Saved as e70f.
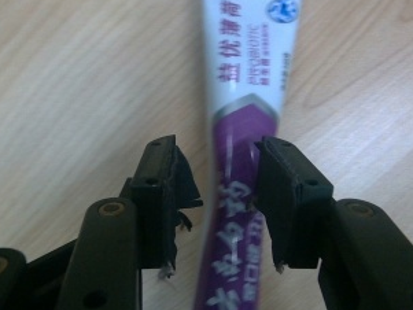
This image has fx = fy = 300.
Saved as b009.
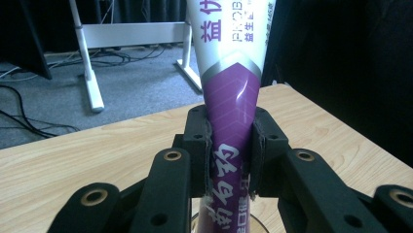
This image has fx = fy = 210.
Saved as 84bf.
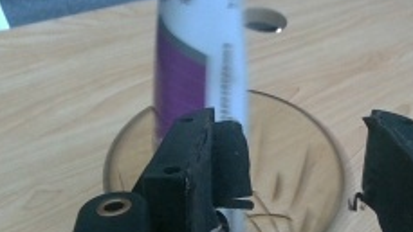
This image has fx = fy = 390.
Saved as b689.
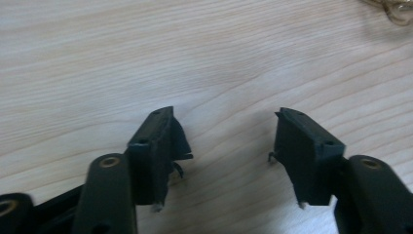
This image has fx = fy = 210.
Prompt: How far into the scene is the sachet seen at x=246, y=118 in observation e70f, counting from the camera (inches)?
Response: 4.5 inches.

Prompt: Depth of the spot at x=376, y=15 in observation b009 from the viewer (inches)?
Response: 40.8 inches.

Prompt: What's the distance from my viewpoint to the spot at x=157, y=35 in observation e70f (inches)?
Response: 5.5 inches.

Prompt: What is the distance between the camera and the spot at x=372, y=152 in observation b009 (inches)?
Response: 16.8 inches.

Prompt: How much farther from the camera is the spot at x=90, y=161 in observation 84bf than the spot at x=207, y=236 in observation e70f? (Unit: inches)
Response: 5.5 inches.

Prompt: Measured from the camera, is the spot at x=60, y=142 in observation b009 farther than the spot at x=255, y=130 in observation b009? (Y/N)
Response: Y.

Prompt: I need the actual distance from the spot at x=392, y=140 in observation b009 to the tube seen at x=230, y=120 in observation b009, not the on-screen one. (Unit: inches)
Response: 53.3 inches.

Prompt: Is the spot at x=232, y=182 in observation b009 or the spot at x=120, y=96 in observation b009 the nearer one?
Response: The spot at x=232, y=182 in observation b009.

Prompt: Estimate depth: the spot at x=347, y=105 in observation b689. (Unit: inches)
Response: 4.4 inches.

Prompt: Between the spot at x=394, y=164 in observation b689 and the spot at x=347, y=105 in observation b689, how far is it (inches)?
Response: 1.4 inches.

